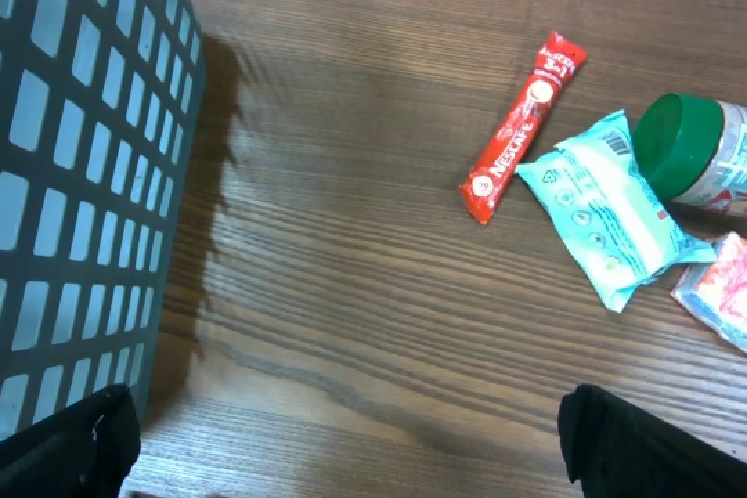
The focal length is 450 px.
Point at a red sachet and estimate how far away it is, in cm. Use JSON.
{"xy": [562, 57], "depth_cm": 33.3}
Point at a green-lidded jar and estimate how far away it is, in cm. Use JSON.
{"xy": [715, 147], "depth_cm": 26.5}
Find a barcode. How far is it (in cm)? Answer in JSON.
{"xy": [613, 139], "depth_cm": 30.1}
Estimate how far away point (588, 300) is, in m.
0.323
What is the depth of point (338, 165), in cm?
34.4
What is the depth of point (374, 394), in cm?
32.3
